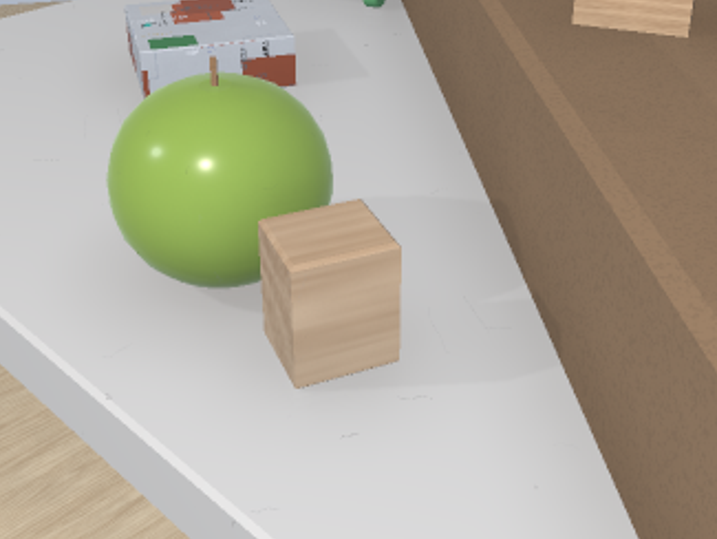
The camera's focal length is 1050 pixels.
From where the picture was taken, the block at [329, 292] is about 32 cm away.
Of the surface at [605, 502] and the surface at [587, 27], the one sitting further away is the surface at [587, 27].
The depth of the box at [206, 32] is 53 cm.
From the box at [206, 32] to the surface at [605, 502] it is 33 cm.
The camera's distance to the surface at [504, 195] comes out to 41 cm.
